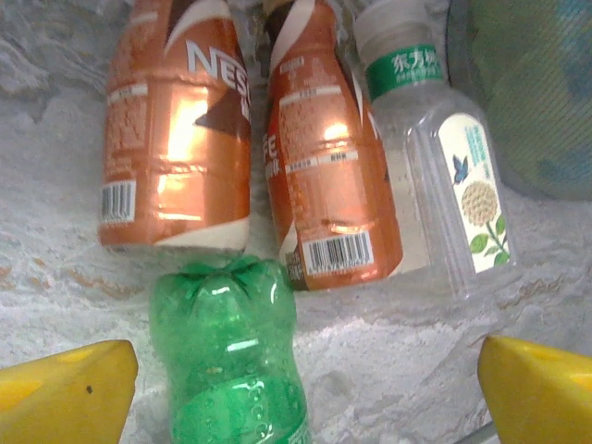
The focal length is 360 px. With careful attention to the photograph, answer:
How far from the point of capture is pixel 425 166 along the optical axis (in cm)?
17.7

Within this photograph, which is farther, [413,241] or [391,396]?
[391,396]

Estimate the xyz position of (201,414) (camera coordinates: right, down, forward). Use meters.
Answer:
(-0.038, 0.073, 0.138)

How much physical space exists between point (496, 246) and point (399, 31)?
4.85 inches

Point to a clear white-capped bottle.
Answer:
(435, 176)

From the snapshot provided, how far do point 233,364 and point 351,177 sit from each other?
0.294 ft

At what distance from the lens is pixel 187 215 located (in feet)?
0.410

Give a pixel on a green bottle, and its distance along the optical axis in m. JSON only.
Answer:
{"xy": [231, 361], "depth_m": 0.142}

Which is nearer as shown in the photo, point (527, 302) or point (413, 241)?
point (413, 241)

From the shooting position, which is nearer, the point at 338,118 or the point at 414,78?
the point at 338,118

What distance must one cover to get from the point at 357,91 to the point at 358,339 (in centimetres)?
14.6

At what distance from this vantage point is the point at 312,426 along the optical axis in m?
0.215

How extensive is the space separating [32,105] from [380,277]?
6.75 inches

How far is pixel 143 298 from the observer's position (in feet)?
0.588

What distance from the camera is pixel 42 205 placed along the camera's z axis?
0.162 metres

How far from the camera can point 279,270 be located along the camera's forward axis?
15.5 cm

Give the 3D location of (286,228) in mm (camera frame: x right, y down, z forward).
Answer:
(-6, 3, 160)

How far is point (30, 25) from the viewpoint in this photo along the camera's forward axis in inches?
6.29

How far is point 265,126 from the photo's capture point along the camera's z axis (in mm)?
172
